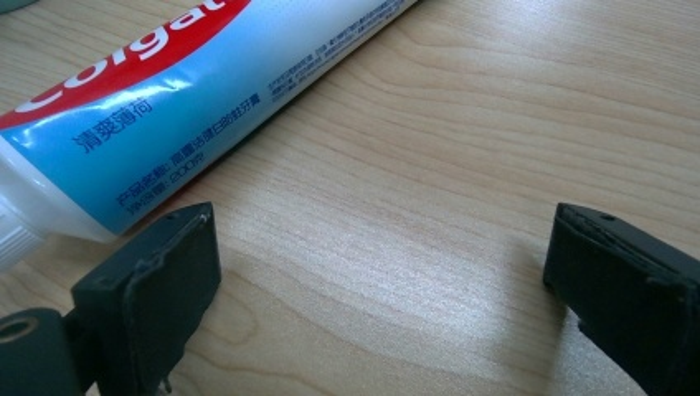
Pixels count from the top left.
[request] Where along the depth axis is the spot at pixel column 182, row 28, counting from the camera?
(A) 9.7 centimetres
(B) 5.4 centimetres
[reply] (A) 9.7 centimetres
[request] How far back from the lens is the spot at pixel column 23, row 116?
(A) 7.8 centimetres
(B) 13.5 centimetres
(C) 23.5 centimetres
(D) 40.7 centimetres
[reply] (A) 7.8 centimetres
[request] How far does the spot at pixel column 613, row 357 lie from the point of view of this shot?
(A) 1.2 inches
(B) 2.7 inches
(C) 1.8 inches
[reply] (B) 2.7 inches
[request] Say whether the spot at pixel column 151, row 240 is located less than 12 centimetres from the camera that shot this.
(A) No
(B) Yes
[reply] (B) Yes
